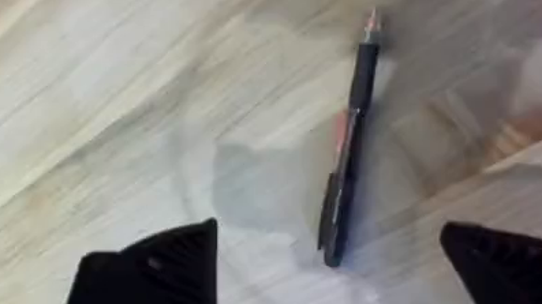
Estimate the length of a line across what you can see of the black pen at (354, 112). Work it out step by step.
Real size ≈ 14.3 cm
Edges: (327, 264), (373, 9)
Size in pixels = sqrt((373 - 327)^2 + (264 - 9)^2) = 259 px
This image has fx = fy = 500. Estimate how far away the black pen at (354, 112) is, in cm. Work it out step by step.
Distance = focal length * real size / size in pixels = 500 * 14.3 / 259 = 27.6 cm
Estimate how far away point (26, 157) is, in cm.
35.0
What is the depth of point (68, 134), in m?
0.336
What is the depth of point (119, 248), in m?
0.347
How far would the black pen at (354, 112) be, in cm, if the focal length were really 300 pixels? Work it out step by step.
Distance = focal length * real size / size in pixels = 300 * 14.3 / 259 = 16.6 cm
